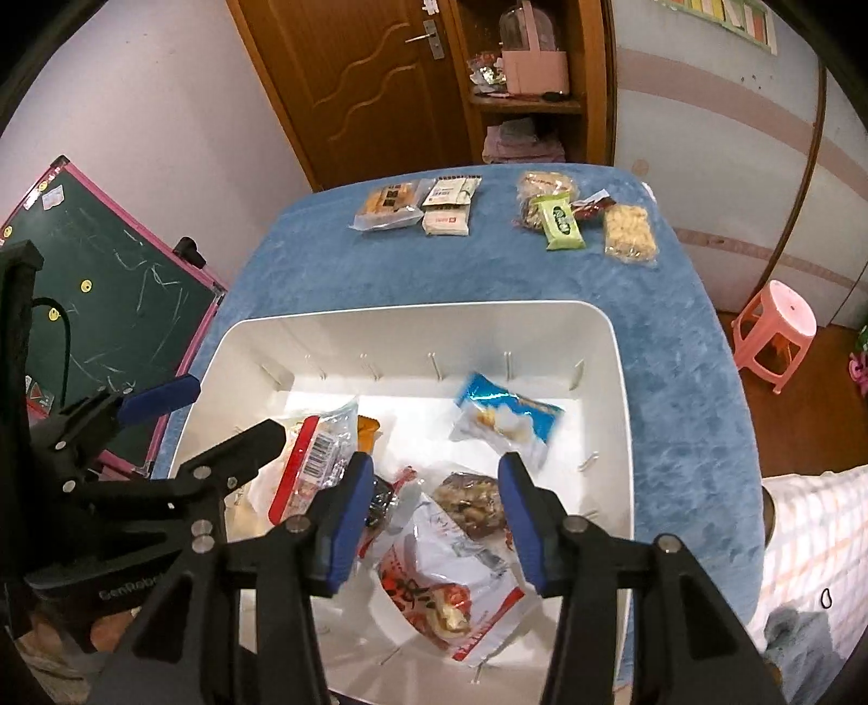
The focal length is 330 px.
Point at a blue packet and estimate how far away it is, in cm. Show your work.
Position in the image: (510, 422)
Edge pixels: (455, 402), (548, 438)
Apparent size = √((548 - 455)² + (438 - 402)²) = 100 px
Real size ≈ 7.4 cm
Distance = focal length × real size / apparent size = 330 × 7.4 / 100 = 24.4 cm
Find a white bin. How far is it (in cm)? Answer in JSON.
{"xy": [549, 351], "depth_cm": 23.2}
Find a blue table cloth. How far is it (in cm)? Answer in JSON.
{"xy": [694, 446], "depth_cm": 20.2}
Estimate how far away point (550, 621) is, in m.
0.168
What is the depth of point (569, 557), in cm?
6.9
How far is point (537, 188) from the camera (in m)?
0.381
